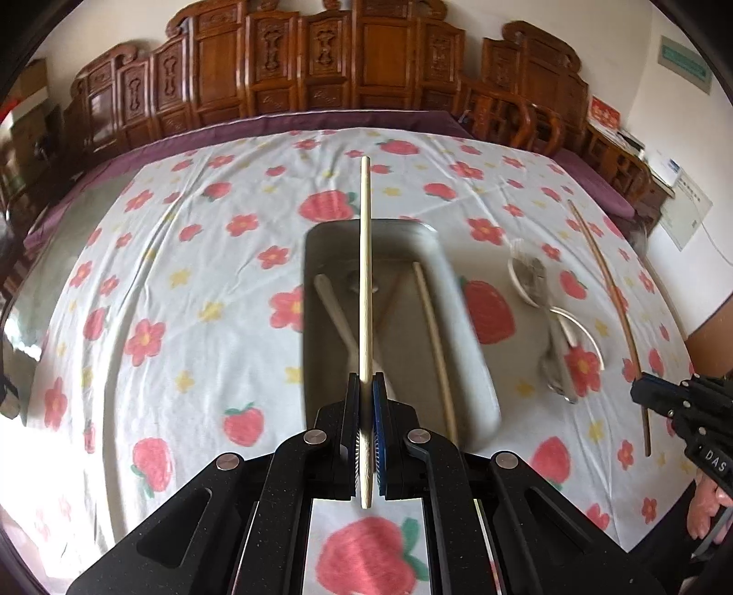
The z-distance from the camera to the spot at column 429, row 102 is 95 centimeters.
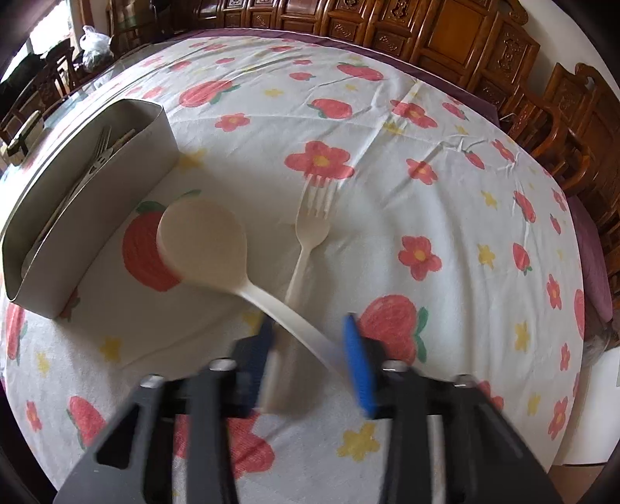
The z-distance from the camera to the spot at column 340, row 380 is 12 centimeters.
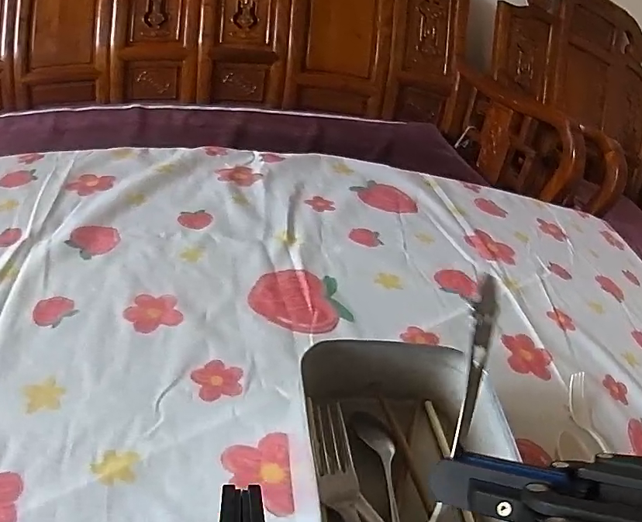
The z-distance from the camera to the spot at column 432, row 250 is 50 centimeters.
